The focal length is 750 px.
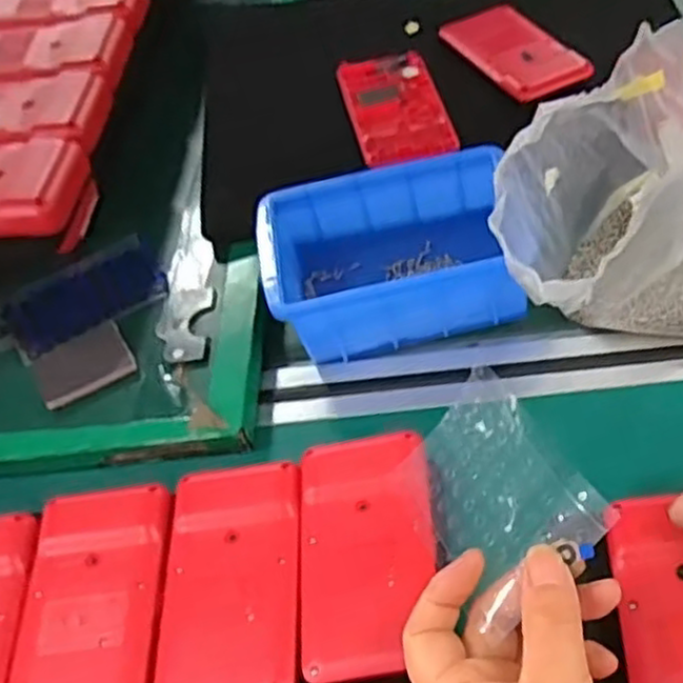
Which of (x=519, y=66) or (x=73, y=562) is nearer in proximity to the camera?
(x=73, y=562)

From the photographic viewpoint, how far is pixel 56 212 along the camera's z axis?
19.44 inches

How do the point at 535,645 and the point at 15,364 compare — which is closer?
the point at 535,645

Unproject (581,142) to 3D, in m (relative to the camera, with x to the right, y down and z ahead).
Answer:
(0.129, -0.104, 0.409)

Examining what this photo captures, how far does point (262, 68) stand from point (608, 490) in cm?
62.6

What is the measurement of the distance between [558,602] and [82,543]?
24.5cm

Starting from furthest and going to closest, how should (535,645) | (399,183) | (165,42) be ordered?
(165,42) > (399,183) > (535,645)

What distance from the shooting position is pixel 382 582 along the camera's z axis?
327mm

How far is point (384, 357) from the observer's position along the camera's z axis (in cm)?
45.4

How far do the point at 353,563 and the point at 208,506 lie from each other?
0.08 m

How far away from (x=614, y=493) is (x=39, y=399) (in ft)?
1.06

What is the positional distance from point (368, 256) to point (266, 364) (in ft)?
0.32

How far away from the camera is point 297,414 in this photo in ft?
1.46

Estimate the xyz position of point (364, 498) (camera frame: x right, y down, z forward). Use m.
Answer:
(0.011, 0.075, 0.356)

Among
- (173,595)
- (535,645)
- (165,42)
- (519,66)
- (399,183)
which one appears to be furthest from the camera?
(165,42)

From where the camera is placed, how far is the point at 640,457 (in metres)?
0.39

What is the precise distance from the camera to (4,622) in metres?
0.37

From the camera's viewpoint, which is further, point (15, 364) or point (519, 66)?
point (519, 66)

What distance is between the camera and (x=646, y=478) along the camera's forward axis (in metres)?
0.38

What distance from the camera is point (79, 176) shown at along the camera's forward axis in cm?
52.2

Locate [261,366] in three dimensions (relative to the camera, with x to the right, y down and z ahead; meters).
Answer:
(-0.043, 0.018, 0.463)

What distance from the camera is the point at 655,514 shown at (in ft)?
1.01
